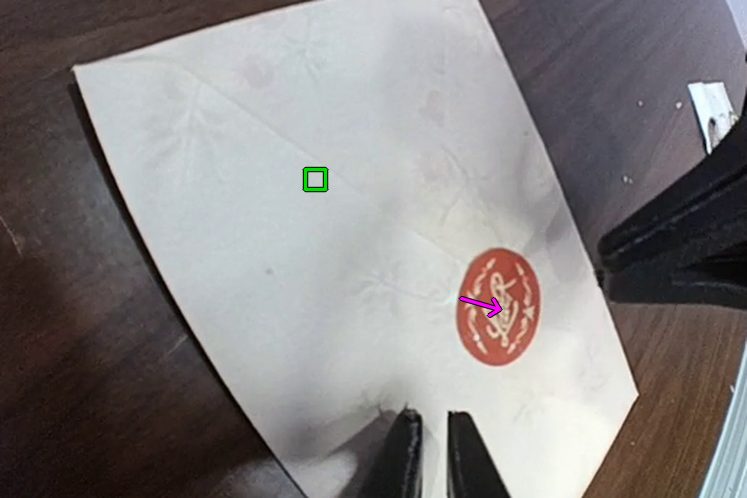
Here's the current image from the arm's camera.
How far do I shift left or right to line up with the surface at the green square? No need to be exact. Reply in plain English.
1 inch to the left, more or less.
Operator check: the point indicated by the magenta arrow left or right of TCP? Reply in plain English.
Pretty sure it's right.
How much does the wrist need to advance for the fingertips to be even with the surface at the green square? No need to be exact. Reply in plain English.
I'd say 1 inch.
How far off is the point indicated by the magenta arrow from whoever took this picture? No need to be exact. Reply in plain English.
The point indicated by the magenta arrow sits about 5 inches away.
